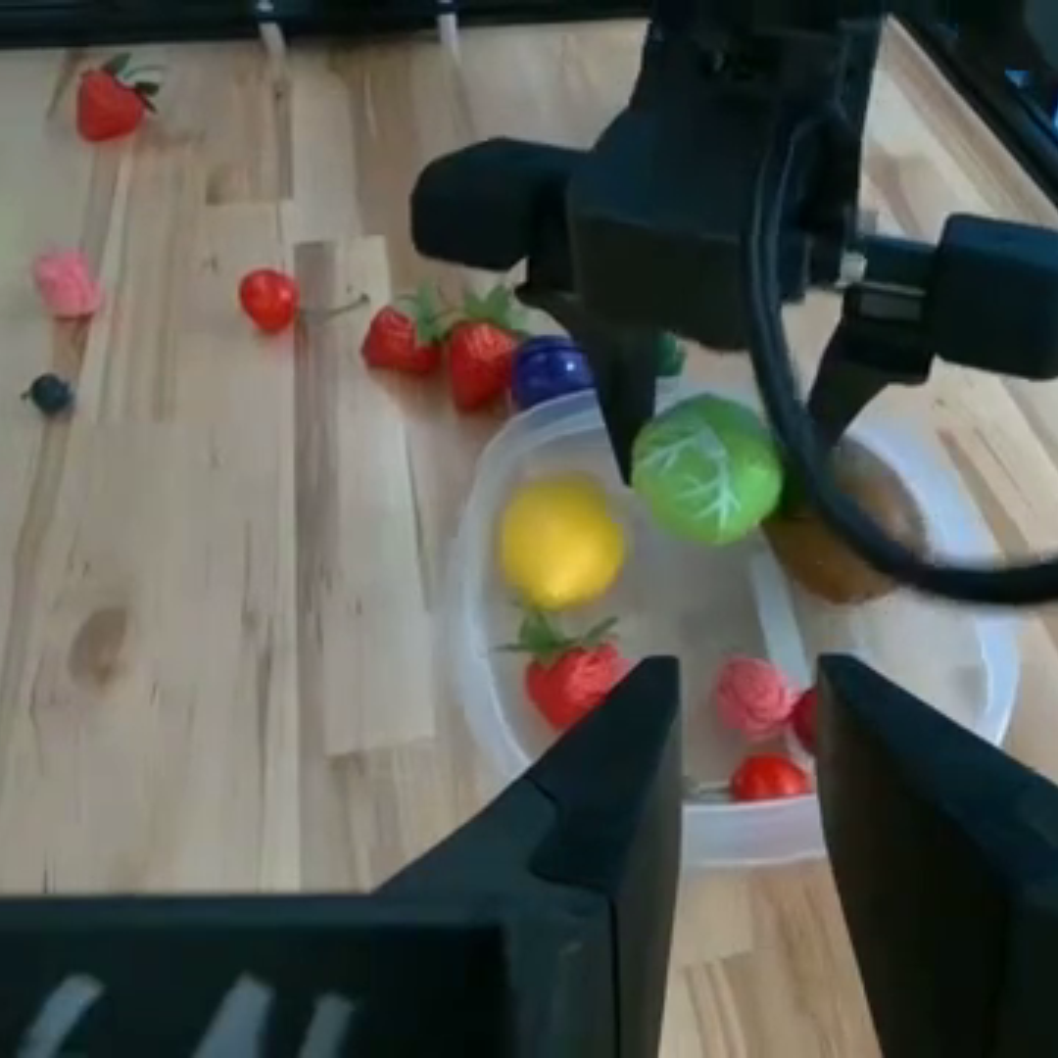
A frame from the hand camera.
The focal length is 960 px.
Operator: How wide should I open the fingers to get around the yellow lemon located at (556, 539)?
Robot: 4.2cm
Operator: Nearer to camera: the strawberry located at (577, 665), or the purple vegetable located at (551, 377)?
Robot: the strawberry
